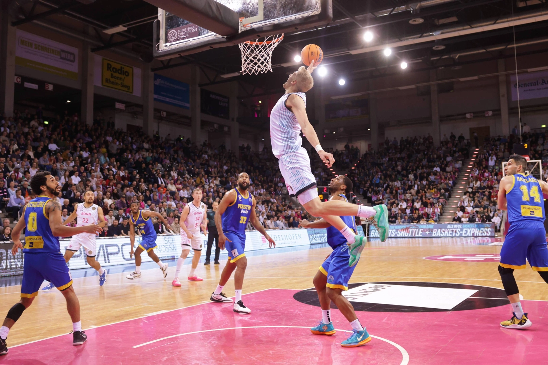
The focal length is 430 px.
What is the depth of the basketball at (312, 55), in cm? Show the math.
Edges: (300, 54), (323, 54)
True size ≈ 28.5 cm
Size in the image = 323 - 300 = 23 px
Distance from the camera = focal length · true size / size in the image = 430 · 28.5 / 23 = 532.8 cm
